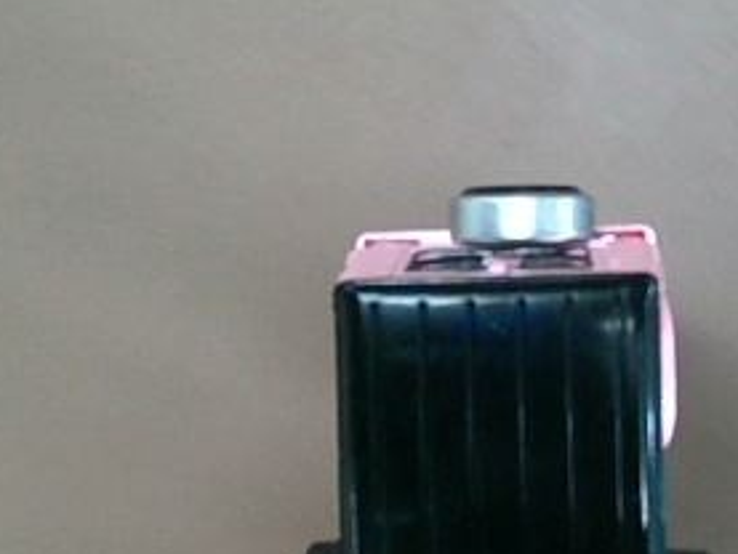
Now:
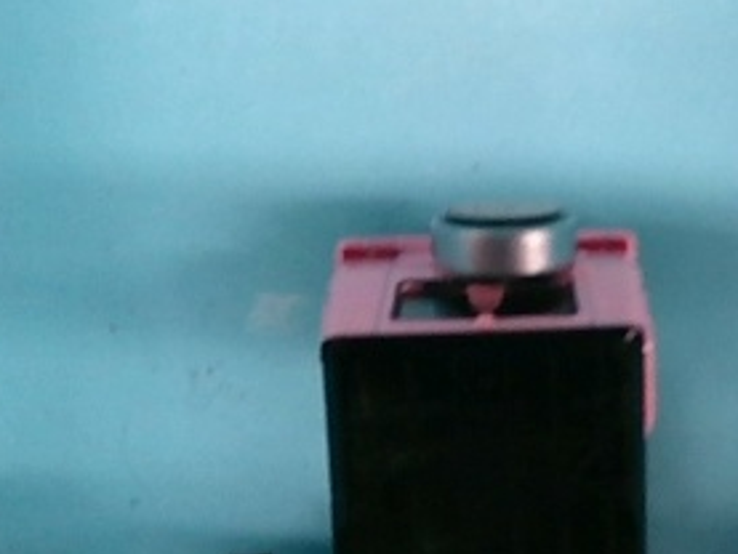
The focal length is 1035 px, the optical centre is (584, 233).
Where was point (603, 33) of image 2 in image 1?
out of view
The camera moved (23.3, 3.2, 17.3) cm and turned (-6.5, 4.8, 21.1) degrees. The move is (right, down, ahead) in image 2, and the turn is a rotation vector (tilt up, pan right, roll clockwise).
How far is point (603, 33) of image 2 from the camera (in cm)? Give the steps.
Same point in image 1: out of view, so can't triangulate
Estimated depth ≈ 18.1 cm
